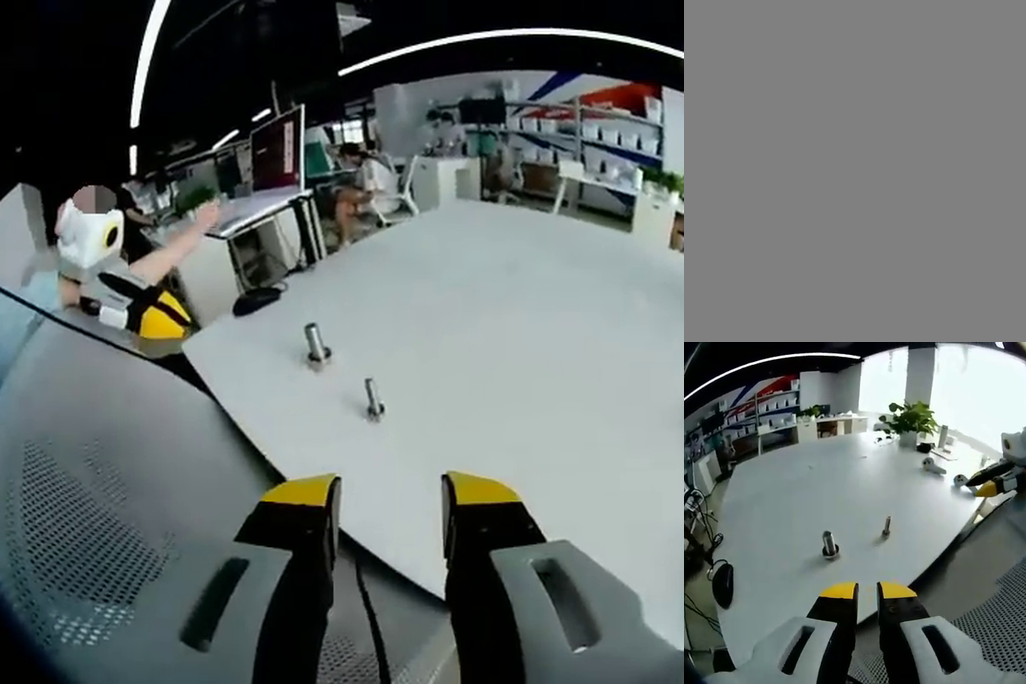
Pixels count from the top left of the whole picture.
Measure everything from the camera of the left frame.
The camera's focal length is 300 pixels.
- Need to know the nearer one: the bolt at [315, 345] or the spot at [516, 474]. Format: JSON
- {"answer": "spot at [516, 474]"}
- Guess how far the spot at [484, 172] is from the lens. I need it in cm. Format: JSON
- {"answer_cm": 336.0}
- Who's farther from the camera here, the spot at [298, 176] or the stud at [372, 400]? Format: JSON
- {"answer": "spot at [298, 176]"}
- the spot at [180, 142] or the spot at [607, 373] nearer to camera
Format: JSON
- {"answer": "spot at [607, 373]"}
